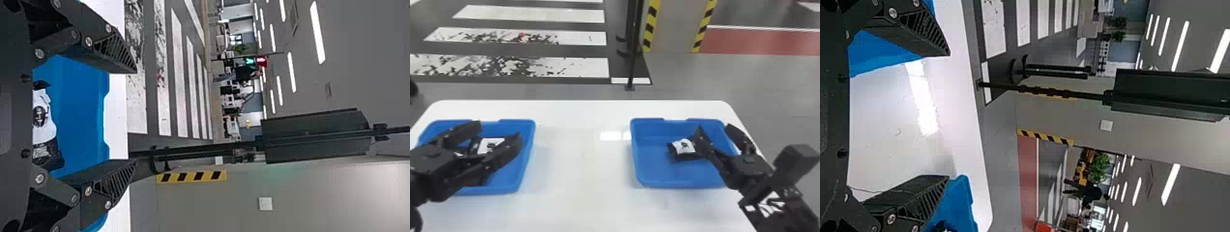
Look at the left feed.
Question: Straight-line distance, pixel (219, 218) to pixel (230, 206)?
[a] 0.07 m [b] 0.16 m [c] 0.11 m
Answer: b

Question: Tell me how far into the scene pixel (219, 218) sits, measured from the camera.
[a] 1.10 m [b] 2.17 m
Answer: b

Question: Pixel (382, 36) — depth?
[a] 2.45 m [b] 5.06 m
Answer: a

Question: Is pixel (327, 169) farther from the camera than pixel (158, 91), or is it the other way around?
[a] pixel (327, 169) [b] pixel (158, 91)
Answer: b

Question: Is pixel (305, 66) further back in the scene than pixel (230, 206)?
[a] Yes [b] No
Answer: a

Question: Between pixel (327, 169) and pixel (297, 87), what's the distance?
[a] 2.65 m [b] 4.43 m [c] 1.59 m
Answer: b

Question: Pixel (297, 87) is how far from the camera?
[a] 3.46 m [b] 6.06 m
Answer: b

